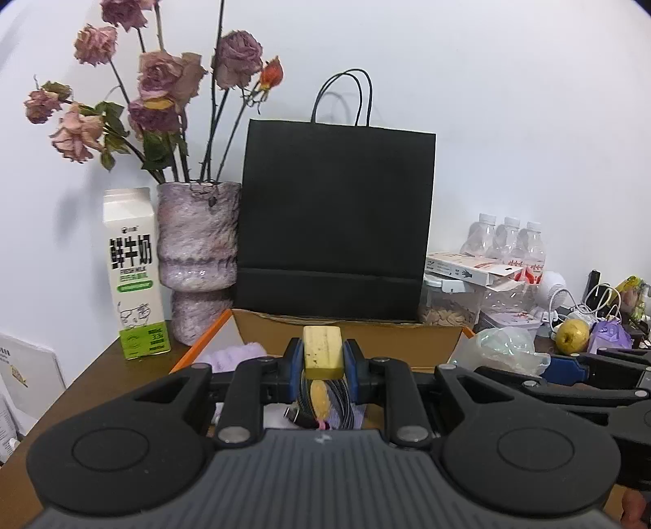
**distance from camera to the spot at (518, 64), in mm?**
Close to 426 millimetres.

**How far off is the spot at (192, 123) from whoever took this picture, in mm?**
The spot at (192, 123) sits about 441 millimetres away.

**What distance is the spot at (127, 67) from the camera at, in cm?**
Close to 39.3 centimetres.

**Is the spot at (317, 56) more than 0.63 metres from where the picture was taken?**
no

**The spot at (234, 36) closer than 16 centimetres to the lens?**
no

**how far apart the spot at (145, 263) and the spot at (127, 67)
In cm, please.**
Just about 41.2 centimetres.

